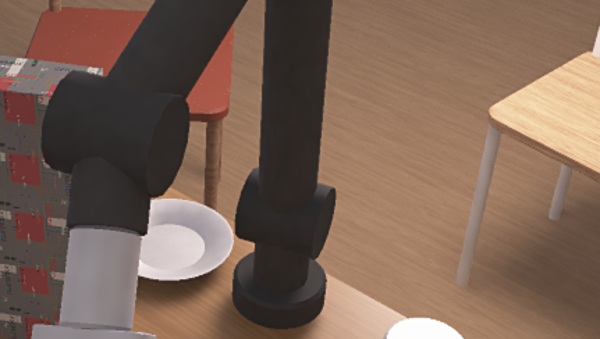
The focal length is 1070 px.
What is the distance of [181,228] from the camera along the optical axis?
1214mm

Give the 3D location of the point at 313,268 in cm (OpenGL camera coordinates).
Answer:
(1.4, -10.4, -112.9)

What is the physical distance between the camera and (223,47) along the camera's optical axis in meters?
2.335

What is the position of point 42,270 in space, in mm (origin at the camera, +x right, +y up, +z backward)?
(-242, -95, -998)

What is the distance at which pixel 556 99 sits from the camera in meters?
2.262

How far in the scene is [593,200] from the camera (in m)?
2.771

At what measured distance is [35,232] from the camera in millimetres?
973

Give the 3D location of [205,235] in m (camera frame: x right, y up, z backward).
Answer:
(-0.107, -0.074, -1.204)

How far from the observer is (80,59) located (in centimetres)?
225.0

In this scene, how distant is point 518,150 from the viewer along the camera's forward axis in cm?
293.4

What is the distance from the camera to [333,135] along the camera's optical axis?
115.14 inches

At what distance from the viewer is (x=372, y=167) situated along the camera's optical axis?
110.83 inches
